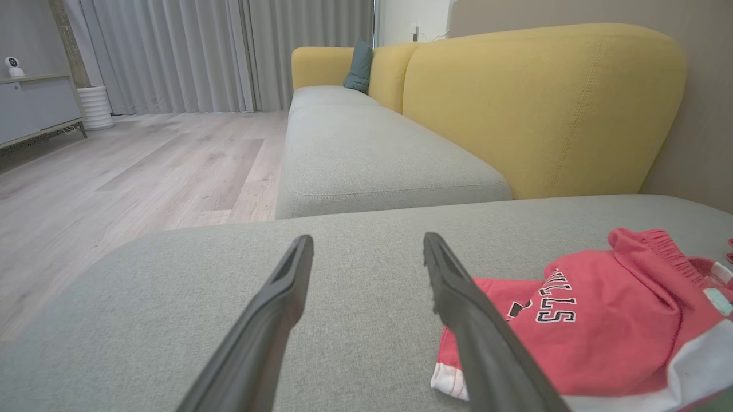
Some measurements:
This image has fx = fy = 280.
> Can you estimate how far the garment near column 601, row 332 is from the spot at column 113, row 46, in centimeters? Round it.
Roughly 431 cm.
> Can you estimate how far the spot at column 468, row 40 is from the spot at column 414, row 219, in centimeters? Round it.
Roughly 88 cm.
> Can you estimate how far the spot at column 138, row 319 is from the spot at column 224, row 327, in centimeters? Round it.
Roughly 9 cm.
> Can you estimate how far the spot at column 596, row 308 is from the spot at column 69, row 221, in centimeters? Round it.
Roughly 164 cm.
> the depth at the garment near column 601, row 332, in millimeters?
Roughly 189 mm.
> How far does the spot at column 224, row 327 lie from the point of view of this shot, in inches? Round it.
Roughly 9 in.
